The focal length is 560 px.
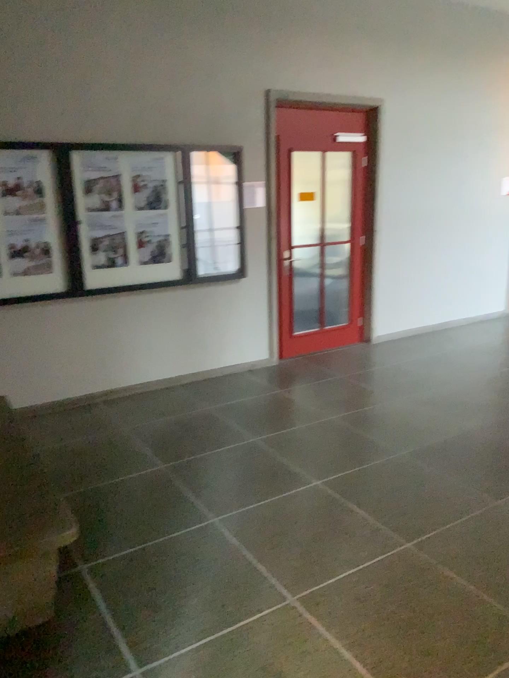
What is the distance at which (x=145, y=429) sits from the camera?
4.02 m

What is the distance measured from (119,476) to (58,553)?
1076 mm

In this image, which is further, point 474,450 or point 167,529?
point 474,450

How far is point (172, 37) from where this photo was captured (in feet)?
14.4

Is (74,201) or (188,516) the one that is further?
(74,201)

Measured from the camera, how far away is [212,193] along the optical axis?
4816mm

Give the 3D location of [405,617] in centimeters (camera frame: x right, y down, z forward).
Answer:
(59, 112, 220)

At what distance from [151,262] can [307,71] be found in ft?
7.19

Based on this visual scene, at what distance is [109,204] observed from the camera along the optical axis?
14.4 ft

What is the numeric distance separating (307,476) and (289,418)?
0.89m

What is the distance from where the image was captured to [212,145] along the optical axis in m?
4.72

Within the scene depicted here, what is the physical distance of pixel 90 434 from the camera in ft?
12.9

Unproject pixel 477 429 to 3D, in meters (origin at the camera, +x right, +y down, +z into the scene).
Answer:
(1.54, 0.67, 3.89)

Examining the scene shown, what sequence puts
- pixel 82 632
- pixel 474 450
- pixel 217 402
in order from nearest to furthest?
pixel 82 632
pixel 474 450
pixel 217 402

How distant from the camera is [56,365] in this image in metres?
4.41

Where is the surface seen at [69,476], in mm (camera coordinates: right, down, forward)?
(-1077, 849, 3297)

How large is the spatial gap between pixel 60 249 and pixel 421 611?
3376 millimetres

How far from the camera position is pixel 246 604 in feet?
7.56

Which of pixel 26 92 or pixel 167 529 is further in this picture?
pixel 26 92

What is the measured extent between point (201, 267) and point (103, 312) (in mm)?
936

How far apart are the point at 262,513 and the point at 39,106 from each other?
315 cm

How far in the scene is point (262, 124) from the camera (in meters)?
4.91

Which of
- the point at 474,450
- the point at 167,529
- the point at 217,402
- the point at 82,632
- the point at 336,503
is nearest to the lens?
the point at 82,632
